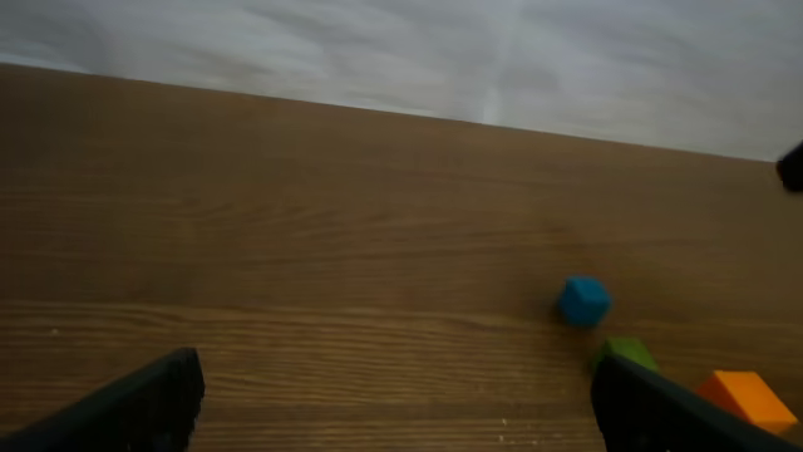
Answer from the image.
Is the gripper going to be short of the blue cube near x=584, y=301 even after moving 9 centimetres in the direction it points?
(a) No (b) Yes
b
How far should the hand move laterally to line up with the blue cube near x=584, y=301?
(a) left by 14 centimetres (b) right by 14 centimetres
b
